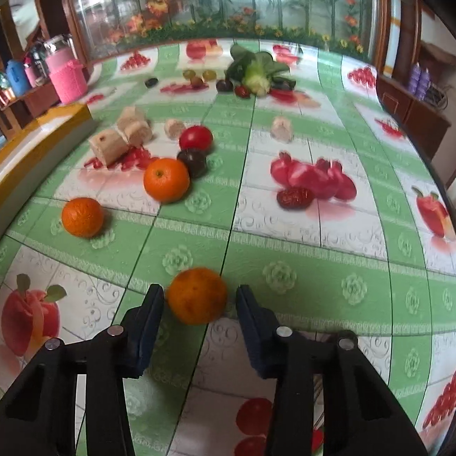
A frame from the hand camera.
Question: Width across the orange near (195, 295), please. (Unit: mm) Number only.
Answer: 31

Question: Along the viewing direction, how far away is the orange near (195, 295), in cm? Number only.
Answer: 10

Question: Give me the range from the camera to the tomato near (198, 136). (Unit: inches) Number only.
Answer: 7

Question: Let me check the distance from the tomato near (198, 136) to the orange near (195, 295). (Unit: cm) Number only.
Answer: 14

